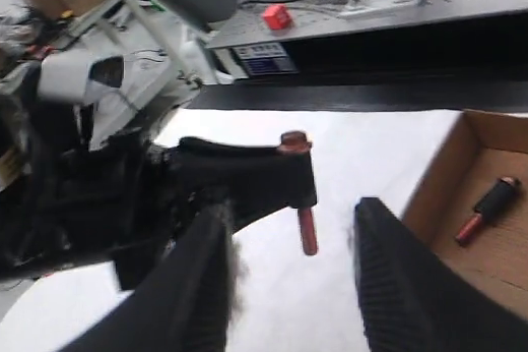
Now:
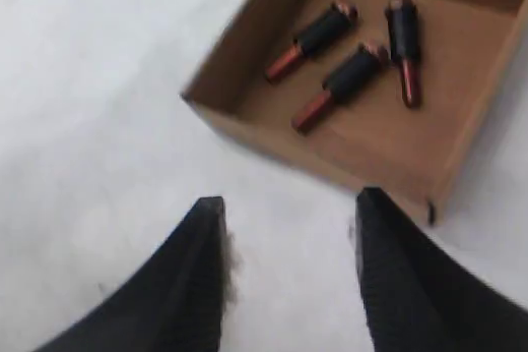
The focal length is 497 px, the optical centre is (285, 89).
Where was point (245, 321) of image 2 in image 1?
hidden
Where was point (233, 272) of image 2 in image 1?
hidden
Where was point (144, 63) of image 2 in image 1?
hidden
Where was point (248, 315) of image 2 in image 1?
hidden
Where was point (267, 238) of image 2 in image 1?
hidden
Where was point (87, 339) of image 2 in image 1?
on the gripper
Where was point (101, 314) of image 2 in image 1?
on the gripper
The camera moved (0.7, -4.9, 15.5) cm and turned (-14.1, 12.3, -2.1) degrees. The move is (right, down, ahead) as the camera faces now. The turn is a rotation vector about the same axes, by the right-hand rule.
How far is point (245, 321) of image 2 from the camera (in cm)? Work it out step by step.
Same point in image 1: hidden, so can't triangulate
Estimated depth ≈ 29.5 cm
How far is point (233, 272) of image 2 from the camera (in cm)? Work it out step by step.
Same point in image 1: hidden, so can't triangulate
Estimated depth ≈ 31.5 cm
